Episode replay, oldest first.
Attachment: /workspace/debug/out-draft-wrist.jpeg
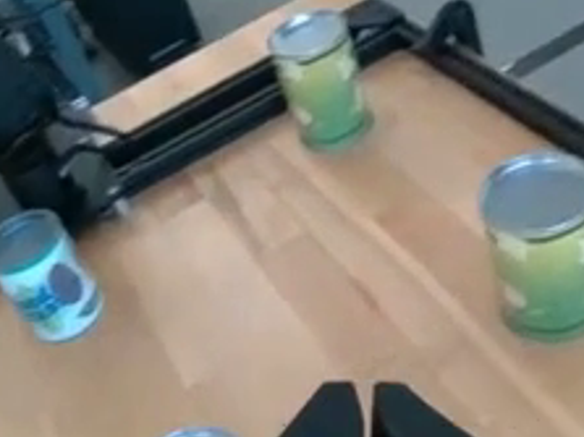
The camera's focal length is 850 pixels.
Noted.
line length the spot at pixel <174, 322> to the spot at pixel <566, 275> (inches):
12
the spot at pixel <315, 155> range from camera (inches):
29
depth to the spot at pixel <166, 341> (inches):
25
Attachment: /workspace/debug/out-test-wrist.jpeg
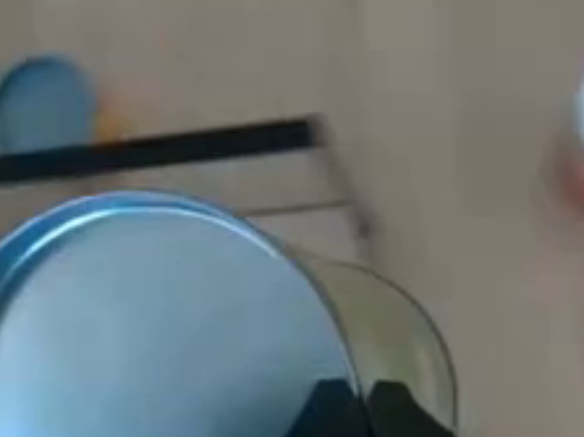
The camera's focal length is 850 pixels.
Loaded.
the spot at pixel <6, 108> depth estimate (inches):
18
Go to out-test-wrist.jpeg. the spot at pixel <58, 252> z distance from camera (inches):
5
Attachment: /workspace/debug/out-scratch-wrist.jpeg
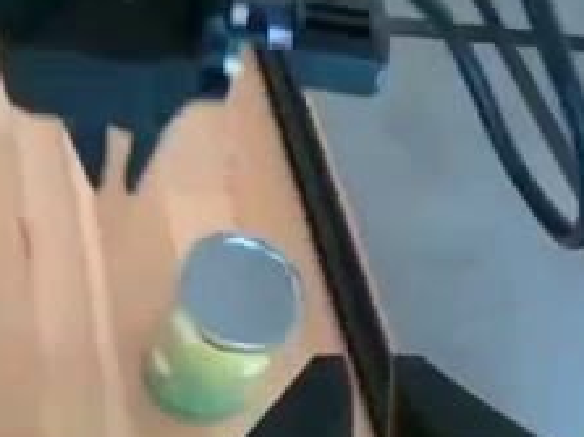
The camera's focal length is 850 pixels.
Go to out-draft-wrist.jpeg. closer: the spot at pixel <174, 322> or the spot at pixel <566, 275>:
spot at pixel <566, 275>
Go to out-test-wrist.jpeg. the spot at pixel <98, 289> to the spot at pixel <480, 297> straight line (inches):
12
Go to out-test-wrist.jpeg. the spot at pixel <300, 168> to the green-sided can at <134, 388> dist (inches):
13
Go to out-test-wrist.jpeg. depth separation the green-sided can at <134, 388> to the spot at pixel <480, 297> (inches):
12
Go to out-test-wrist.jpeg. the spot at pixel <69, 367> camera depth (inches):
5
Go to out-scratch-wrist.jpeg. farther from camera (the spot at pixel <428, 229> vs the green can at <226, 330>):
spot at pixel <428, 229>
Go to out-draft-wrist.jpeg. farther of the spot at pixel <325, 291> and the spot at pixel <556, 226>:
spot at pixel <325, 291>
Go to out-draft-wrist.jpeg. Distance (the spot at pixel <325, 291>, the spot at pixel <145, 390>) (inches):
6
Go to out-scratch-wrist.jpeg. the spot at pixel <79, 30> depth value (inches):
9
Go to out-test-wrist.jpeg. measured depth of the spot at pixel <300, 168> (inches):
18
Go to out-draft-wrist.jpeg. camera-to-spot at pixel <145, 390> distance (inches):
24
